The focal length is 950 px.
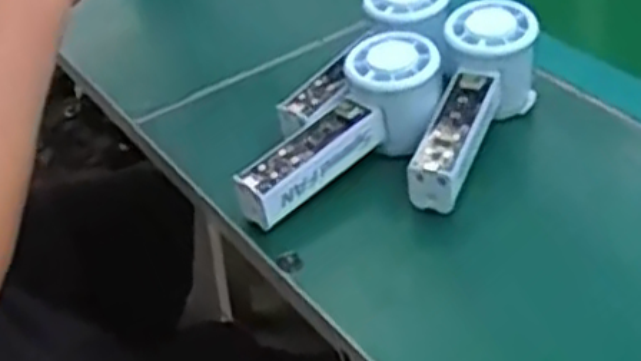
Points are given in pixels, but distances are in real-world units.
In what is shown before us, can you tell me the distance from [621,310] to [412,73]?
0.643ft

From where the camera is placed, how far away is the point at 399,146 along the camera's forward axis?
1.973ft

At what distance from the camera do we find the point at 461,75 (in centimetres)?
60.8

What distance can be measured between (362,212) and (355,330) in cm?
6.9

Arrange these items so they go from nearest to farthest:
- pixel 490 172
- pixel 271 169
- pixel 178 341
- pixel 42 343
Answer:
pixel 271 169
pixel 490 172
pixel 42 343
pixel 178 341

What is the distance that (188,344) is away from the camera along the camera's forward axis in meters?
0.941

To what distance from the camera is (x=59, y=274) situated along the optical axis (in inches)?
33.59

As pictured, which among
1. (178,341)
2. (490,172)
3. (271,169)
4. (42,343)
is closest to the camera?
(271,169)

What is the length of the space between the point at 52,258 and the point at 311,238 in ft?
1.217

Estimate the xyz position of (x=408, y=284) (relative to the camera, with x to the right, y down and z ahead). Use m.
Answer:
(0.052, 0.061, 0.566)

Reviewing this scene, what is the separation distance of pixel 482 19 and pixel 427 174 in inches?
5.26

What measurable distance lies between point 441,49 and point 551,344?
19.8cm

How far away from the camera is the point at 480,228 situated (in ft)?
1.936

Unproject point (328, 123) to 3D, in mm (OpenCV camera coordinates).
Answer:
(5, -35, 580)

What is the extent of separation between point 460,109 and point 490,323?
13.1 cm

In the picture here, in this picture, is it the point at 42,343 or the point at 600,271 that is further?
the point at 42,343

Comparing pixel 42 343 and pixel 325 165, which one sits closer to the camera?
pixel 325 165

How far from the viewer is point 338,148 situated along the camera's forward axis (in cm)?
57.6

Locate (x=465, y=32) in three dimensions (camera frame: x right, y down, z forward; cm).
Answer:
(9.3, -9.5, 61.5)

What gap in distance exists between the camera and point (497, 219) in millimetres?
595

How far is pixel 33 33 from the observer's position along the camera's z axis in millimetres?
562

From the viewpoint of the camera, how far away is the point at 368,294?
1.837 ft

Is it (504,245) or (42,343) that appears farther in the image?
(42,343)
